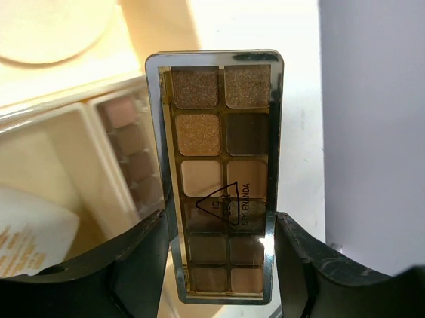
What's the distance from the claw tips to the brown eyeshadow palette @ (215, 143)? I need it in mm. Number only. 41
